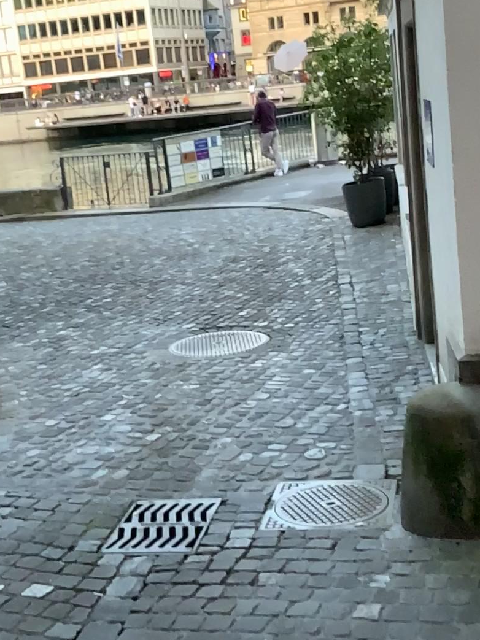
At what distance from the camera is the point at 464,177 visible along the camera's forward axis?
11.3 ft

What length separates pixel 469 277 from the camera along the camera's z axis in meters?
3.53

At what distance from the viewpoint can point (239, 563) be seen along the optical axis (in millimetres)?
3528

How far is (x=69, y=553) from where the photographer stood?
374cm

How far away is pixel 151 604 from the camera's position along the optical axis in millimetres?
3275

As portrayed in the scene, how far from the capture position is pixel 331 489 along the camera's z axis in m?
4.19

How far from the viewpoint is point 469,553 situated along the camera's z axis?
3293 millimetres

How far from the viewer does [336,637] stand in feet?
9.43
